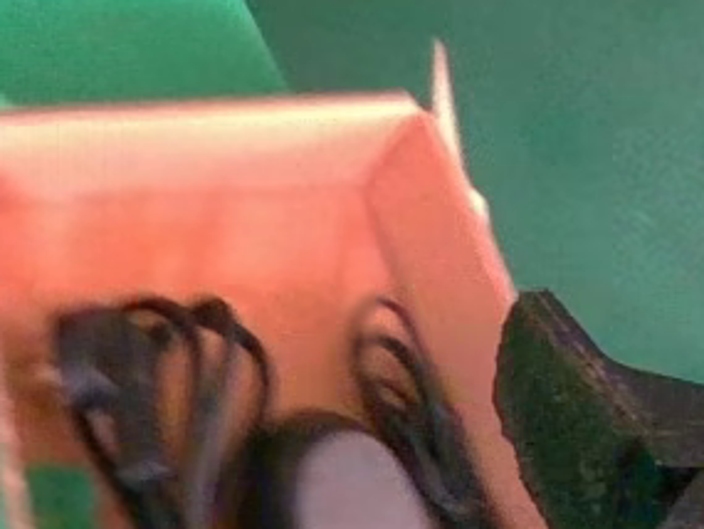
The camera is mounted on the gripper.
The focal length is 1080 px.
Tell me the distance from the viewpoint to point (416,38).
1512 mm
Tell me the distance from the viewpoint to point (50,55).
416 mm
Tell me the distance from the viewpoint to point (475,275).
405 mm
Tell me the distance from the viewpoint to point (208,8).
472 mm
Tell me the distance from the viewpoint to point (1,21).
412 mm
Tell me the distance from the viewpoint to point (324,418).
373 mm
